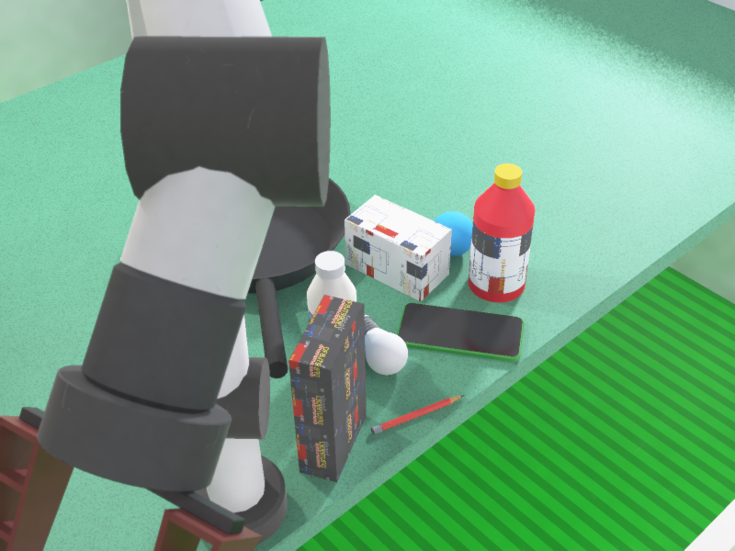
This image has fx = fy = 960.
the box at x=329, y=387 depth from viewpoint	86.0 centimeters
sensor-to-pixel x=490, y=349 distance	107.8 centimeters
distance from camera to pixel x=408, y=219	115.0 centimeters
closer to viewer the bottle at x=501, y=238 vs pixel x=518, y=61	The bottle at x=501, y=238
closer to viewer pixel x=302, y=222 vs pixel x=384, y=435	Pixel x=384, y=435
